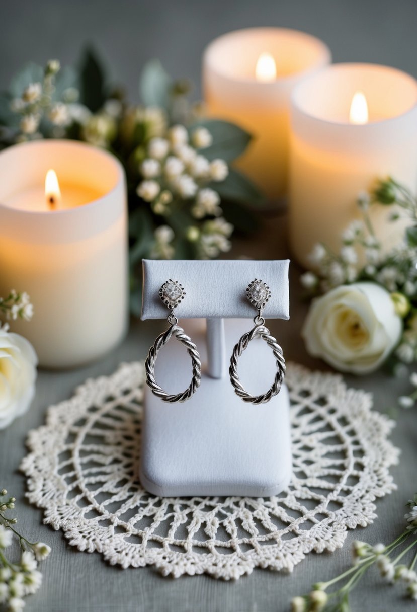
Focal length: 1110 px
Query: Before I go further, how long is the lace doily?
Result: I make the lace doily about 132 mm.
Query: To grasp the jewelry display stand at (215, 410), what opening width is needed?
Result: Best guess: 50 mm.
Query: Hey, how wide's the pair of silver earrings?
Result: I'd say 46 mm.
